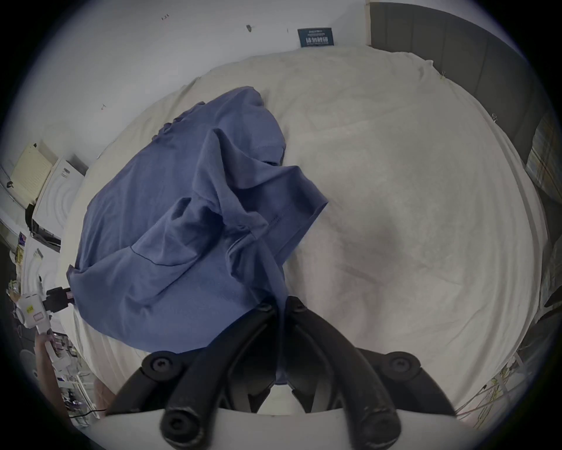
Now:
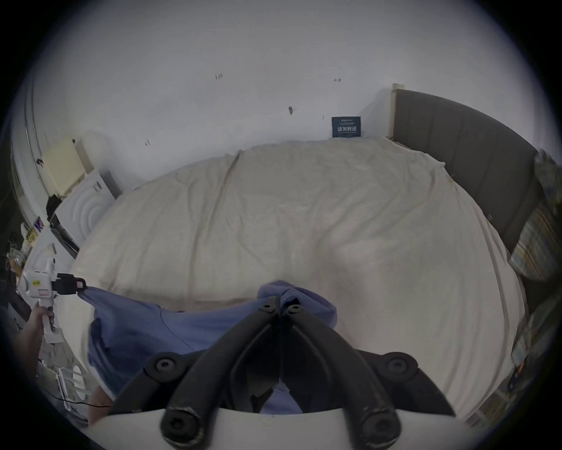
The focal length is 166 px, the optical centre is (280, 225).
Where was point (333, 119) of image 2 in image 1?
[299, 31]
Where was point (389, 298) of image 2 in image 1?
[397, 163]
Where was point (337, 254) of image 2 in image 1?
[307, 115]
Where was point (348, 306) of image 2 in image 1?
[333, 172]
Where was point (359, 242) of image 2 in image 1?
[337, 103]
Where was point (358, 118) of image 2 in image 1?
[329, 29]
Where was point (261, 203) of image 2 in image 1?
hidden
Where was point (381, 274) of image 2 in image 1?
[377, 134]
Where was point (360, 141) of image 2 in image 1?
[333, 47]
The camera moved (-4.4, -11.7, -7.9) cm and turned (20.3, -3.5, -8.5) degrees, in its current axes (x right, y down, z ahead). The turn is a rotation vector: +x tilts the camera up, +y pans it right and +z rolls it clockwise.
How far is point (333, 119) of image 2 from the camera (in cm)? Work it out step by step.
In image 1: (299, 31)
Lens distortion: too large to triangulate
Depth ≈ 78.2 cm
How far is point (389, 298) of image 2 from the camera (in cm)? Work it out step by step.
In image 1: (397, 163)
Lens distortion: too large to triangulate
Depth ≈ 22.2 cm
